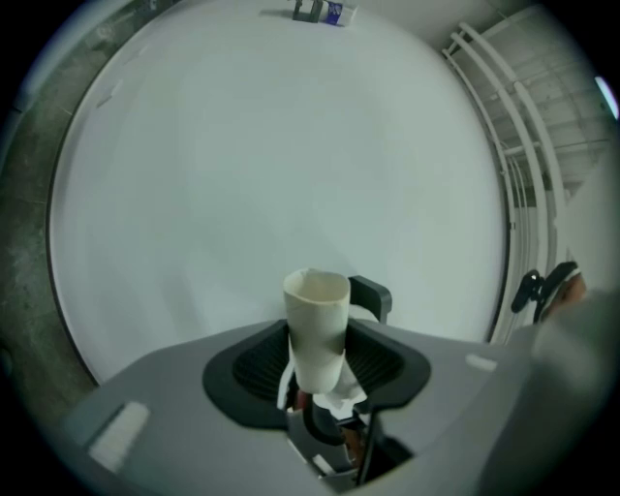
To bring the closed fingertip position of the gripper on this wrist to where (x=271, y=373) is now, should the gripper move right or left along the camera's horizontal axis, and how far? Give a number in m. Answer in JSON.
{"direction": "left", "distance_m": 0.035}

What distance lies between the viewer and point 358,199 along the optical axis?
26.1cm

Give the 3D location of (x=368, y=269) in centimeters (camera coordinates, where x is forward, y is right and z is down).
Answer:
(27.2, 11.2, 4.4)

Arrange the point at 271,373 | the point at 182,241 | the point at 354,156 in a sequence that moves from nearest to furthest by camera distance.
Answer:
1. the point at 271,373
2. the point at 182,241
3. the point at 354,156

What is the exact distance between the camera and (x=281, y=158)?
0.768 ft

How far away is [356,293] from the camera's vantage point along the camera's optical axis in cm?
23.6

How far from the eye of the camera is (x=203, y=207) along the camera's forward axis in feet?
0.703

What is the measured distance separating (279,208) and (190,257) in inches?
7.03

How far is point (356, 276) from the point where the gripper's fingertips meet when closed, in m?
0.161

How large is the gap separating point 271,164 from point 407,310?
0.420m

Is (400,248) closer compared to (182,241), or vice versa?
(182,241)

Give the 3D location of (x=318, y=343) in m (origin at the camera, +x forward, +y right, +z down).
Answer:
(0.094, 0.005, 0.069)

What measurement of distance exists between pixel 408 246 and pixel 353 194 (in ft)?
0.543

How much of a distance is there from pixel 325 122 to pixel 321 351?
35.8 cm

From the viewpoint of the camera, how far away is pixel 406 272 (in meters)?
0.284

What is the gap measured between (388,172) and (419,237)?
15.9cm

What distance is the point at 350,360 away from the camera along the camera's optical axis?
97mm

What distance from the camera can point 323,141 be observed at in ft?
0.795

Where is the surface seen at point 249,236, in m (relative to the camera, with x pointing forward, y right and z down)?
(0.234, -0.103, -0.018)

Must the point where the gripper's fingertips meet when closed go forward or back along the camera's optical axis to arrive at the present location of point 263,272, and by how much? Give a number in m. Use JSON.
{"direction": "forward", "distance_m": 0.131}

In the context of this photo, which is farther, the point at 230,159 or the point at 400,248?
the point at 400,248

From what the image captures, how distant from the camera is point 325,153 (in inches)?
9.68

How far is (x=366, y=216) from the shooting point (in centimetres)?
26.6

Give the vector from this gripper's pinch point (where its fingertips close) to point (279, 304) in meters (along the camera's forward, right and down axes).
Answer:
(0.140, -0.064, 0.049)

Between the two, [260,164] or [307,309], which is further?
[260,164]

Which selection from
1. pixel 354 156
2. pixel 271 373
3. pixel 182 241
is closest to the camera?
pixel 271 373

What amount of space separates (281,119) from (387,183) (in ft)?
0.803
